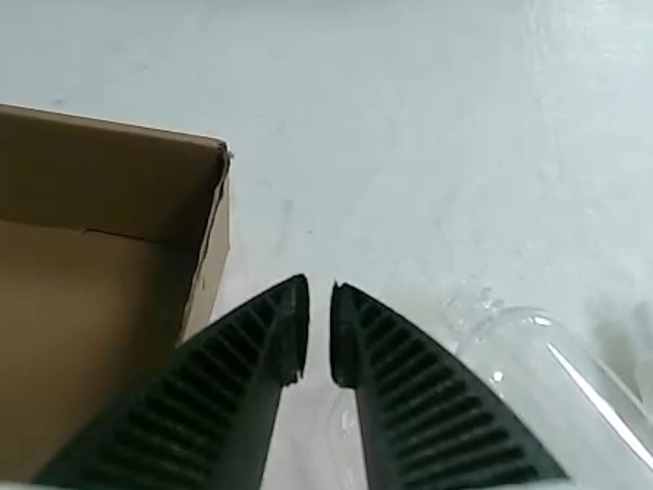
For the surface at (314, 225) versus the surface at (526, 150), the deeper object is the surface at (526, 150).
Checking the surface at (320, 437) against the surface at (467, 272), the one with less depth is the surface at (320, 437).
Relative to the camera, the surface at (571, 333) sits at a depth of 0.246 m.
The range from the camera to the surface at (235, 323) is 0.125 m.
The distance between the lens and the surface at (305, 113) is 0.312 m.
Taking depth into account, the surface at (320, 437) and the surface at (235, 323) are 0.098 m apart.
